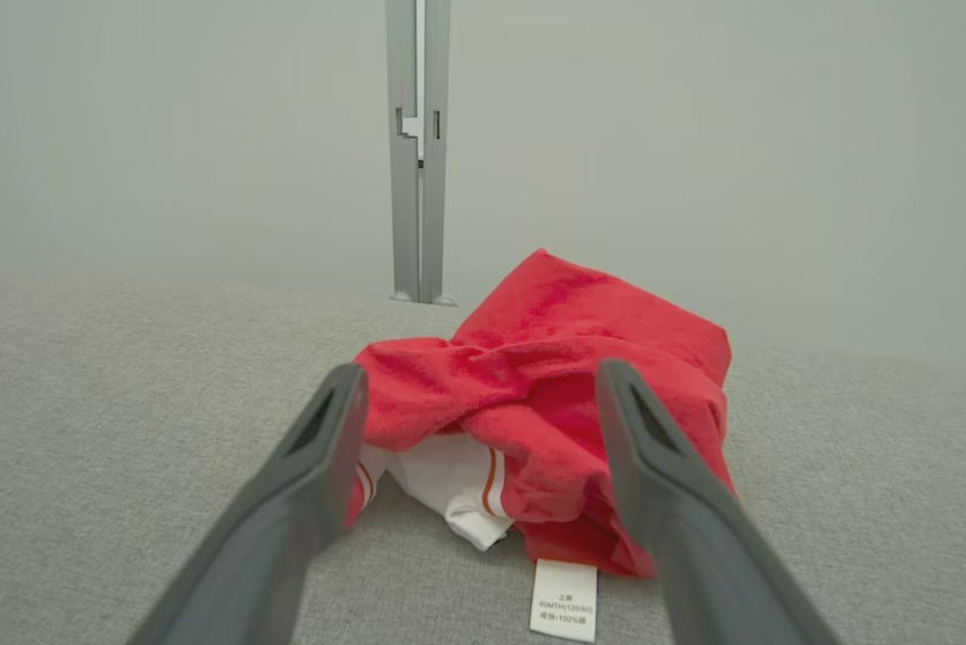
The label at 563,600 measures 0.03 metres across.
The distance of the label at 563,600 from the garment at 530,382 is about 0.09 metres.
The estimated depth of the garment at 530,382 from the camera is 0.25 metres.
